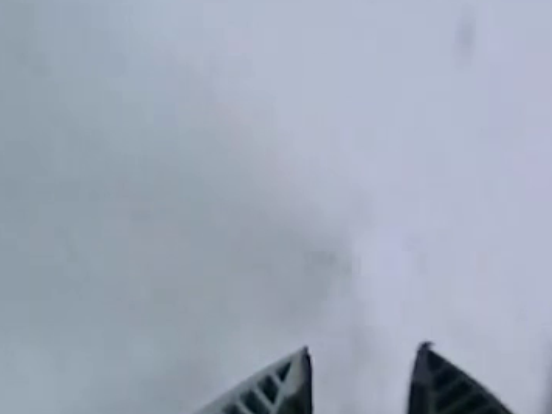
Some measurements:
- Camera distance of the surface at (231,407)? Use cm. Just the number.
= 10.8
- Please tell me the depth of the bench @ (166,112) as seen from the camera. Use cm. Just the number.
= 14.3
- How far does the camera sit from the surface at (155,95)? Use cm. Just the number.
= 14.4
- The surface at (292,300) is how far from the camera? Use cm. Just the number.
= 14.1
- Compute the depth of the surface at (95,45) in camera coordinates. Use cm. Just the number.
= 14.5
- What's the spatial distance between the surface at (292,300) and the bench @ (166,112)? Use cm. Just the number.
= 4.5
